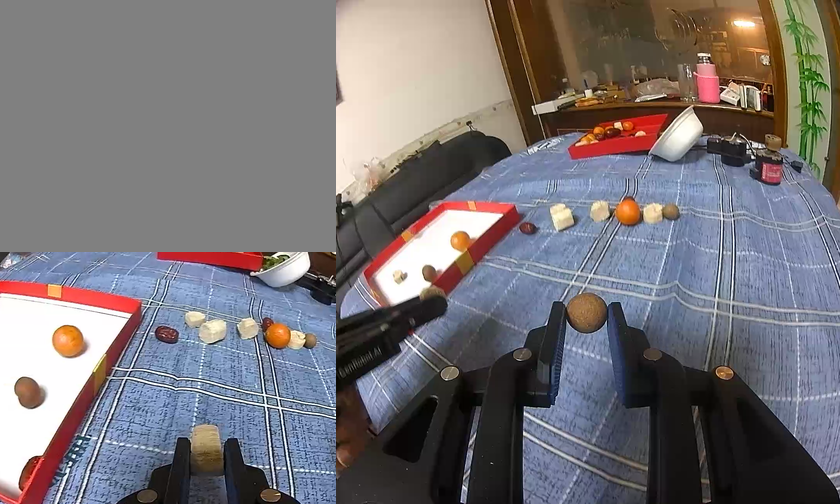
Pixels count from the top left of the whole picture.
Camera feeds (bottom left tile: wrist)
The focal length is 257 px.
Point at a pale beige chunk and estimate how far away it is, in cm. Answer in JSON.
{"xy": [206, 446], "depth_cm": 11.4}
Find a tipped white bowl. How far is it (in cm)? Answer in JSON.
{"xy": [285, 269], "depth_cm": 44.6}
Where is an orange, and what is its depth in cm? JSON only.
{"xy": [278, 334], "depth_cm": 31.9}
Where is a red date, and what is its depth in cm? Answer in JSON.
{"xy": [167, 334], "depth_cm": 28.6}
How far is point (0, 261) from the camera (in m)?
0.825
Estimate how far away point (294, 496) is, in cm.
17.8
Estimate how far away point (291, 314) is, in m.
0.411
